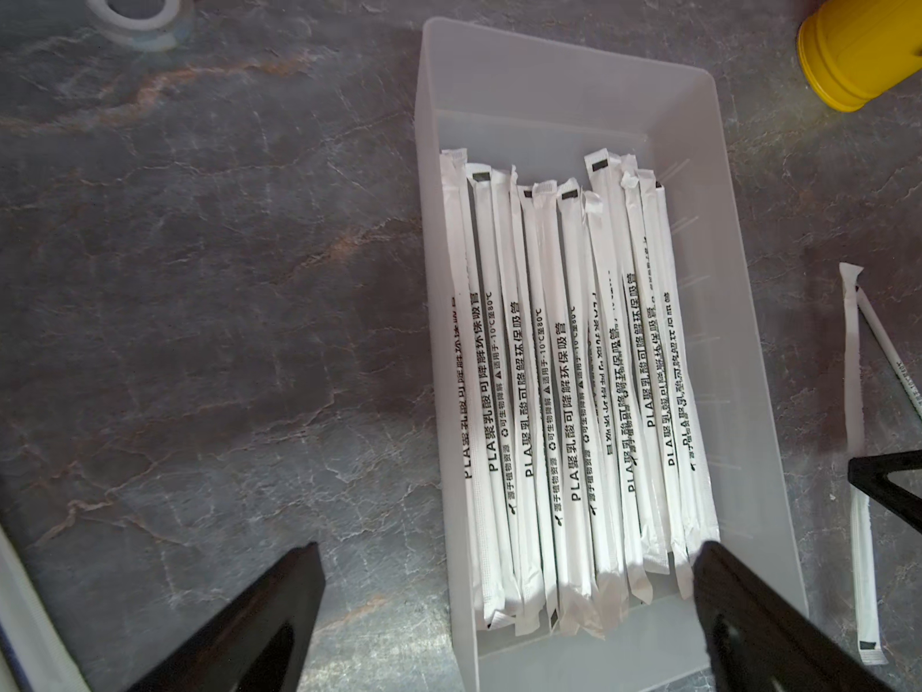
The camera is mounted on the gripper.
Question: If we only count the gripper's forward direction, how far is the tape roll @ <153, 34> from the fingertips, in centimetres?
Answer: Around 17.3 cm forward.

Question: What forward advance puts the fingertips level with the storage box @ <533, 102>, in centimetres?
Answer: 21.3 cm from the fingertips.

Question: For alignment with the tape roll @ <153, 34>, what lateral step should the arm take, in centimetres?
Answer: 17.4 cm left to line up with the tape roll @ <153, 34>.

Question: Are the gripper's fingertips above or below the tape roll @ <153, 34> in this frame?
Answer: The gripper's fingertips appear below the tape roll @ <153, 34> in the frame.

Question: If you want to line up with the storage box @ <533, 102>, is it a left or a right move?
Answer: Right, I think.

